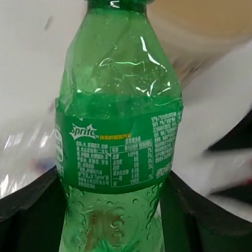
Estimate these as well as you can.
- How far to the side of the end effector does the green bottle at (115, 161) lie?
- Right by 0.2 cm
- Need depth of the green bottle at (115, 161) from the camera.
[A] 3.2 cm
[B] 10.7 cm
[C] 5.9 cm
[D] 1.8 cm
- B
